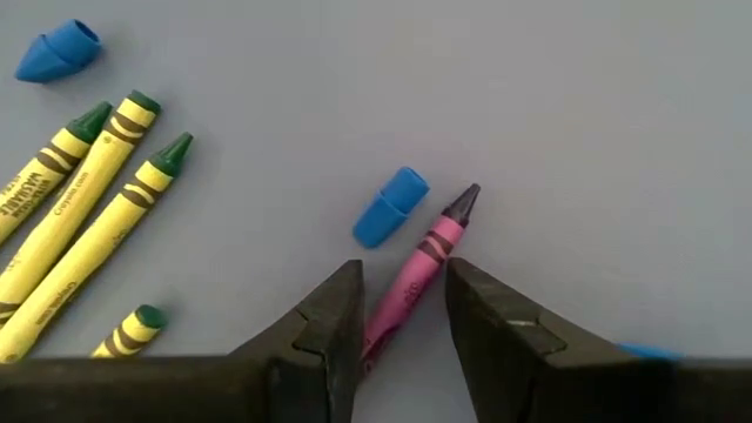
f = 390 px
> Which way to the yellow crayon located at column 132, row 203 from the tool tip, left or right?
Hmm, left.
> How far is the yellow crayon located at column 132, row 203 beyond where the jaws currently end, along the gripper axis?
Looks like 0.006 meters.
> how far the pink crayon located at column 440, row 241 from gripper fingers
The pink crayon located at column 440, row 241 is 0.013 meters away.
